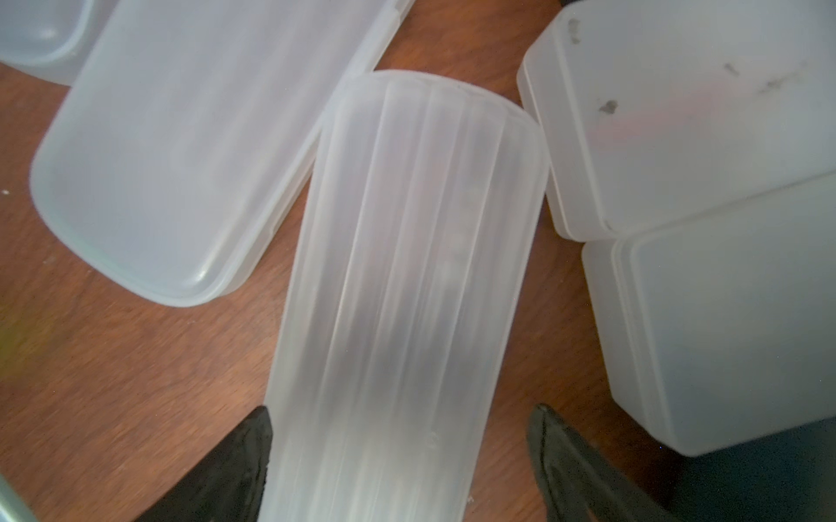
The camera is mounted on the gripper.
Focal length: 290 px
* **forward reach from the fingertips to the ribbed frosted case near column 428, row 185:** 4 cm
* **planar gripper move to the ribbed frosted case near column 428, row 185:** right 1 cm, then up 6 cm
